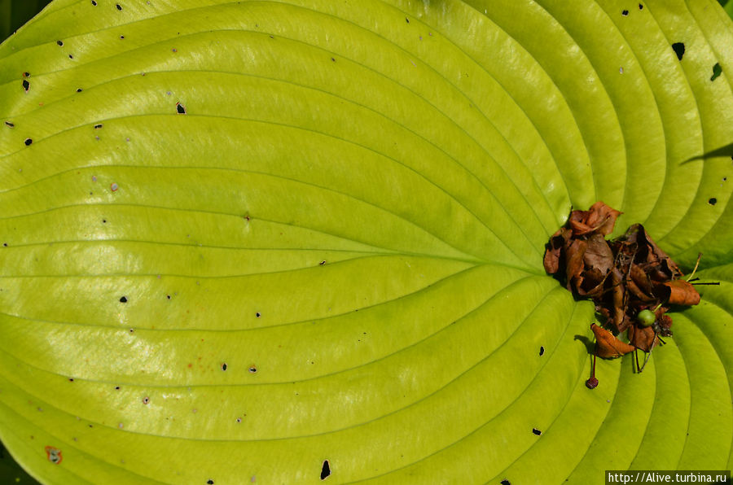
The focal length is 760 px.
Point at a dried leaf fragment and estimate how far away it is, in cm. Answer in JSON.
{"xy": [608, 343], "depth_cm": 31.1}
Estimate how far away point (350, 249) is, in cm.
29.1
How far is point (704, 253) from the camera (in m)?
0.340
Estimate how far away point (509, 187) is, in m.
0.320
